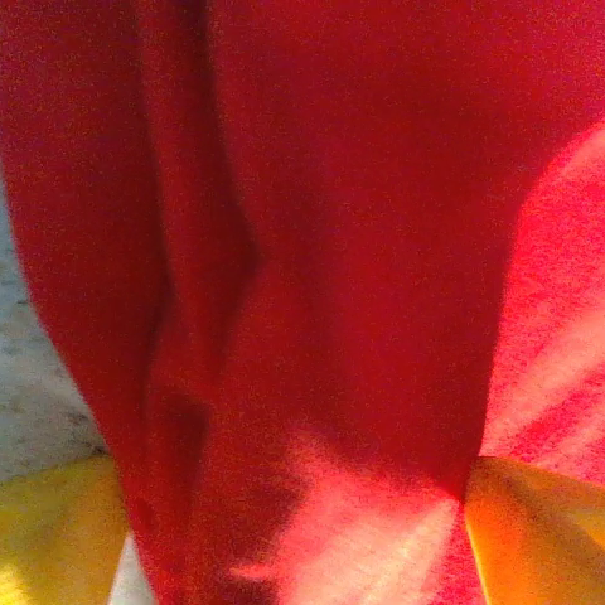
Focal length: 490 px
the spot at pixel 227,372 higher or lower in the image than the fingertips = higher
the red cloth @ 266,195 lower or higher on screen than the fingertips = higher
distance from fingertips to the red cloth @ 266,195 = 5 centimeters
